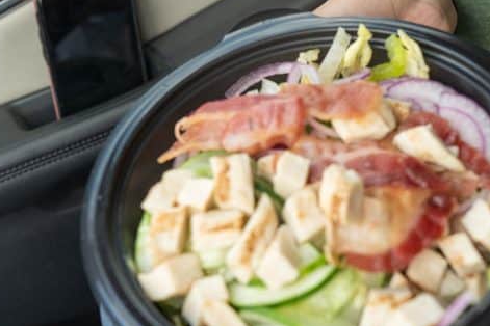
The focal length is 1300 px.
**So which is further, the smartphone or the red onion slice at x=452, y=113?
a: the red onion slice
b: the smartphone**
b: the smartphone

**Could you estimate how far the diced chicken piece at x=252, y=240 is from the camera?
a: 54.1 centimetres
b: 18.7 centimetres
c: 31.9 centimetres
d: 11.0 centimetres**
a: 54.1 centimetres

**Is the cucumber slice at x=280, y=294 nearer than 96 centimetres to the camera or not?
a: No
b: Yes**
b: Yes

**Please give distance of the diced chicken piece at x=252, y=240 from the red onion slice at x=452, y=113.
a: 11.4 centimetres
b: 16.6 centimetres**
a: 11.4 centimetres

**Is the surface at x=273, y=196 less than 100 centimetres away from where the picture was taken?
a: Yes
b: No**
a: Yes

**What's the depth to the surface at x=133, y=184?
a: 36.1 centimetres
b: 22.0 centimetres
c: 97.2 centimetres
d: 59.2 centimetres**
d: 59.2 centimetres

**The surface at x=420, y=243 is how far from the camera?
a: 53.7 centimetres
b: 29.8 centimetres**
a: 53.7 centimetres

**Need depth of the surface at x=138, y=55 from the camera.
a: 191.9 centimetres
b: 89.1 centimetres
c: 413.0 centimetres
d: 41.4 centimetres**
b: 89.1 centimetres

